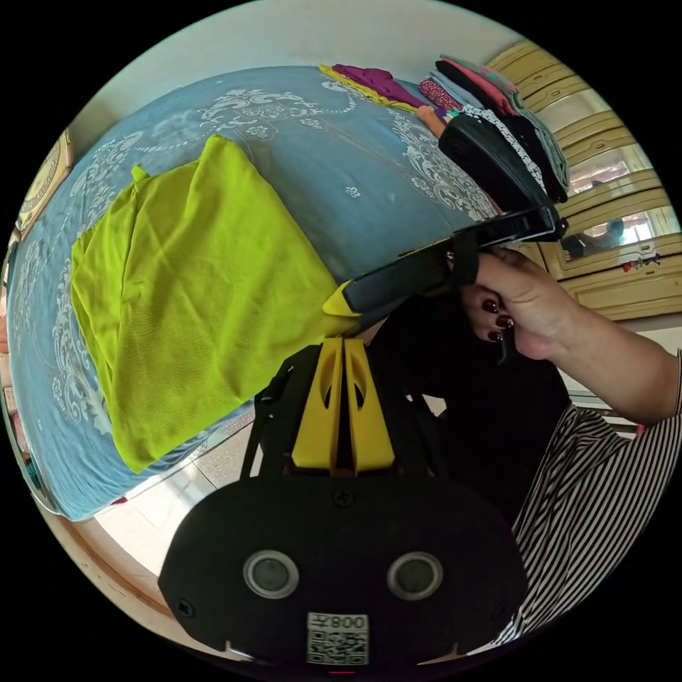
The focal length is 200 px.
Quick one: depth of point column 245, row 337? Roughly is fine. 0.28 meters
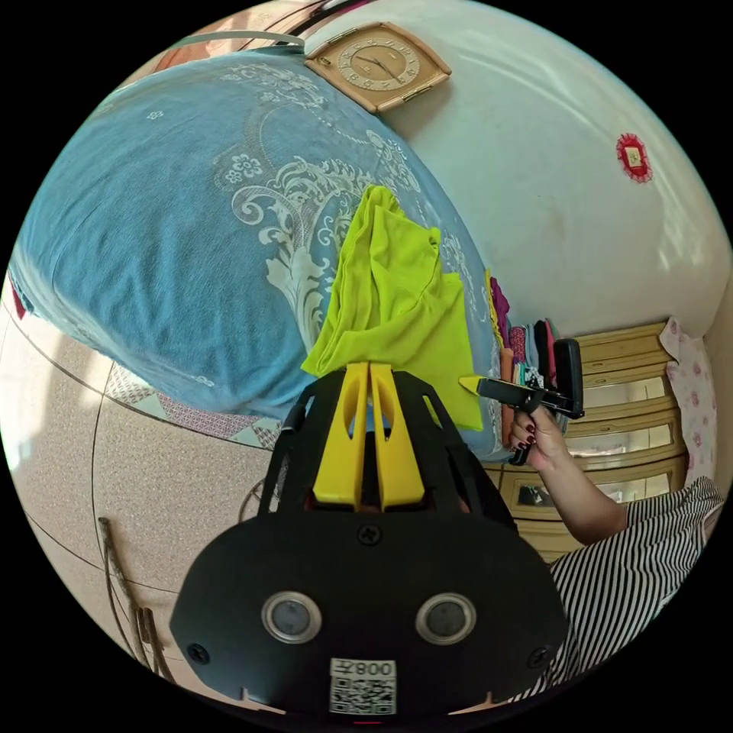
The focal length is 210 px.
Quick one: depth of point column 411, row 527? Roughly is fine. 0.05 meters
